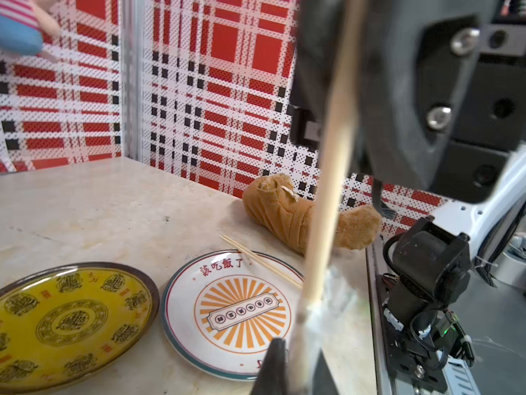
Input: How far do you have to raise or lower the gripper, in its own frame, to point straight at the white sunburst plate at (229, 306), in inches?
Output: down by 6.1
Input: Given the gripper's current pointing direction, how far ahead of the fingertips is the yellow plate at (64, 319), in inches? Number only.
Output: 4.4
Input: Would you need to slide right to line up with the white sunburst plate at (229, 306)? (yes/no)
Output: no
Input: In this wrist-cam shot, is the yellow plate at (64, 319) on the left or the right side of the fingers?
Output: left
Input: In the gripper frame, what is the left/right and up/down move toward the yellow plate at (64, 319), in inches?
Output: left by 9.1; down by 4.5
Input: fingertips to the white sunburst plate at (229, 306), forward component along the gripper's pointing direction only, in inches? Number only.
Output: 6.6
